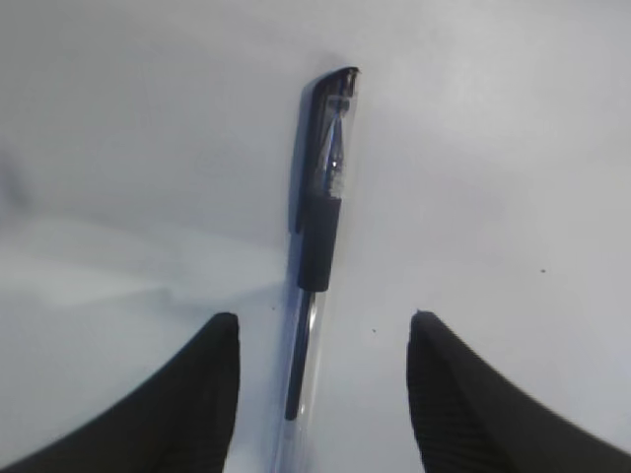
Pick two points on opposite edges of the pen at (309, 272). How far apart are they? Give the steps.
True size ≈ 11.5 cm
Edge pixels: (289, 420), (337, 71)
Size in the image = √((337 - 289)² + (420 - 71)²) = 352 px
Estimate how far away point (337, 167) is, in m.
0.145
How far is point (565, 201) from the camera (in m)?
0.173
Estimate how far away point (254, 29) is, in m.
0.141
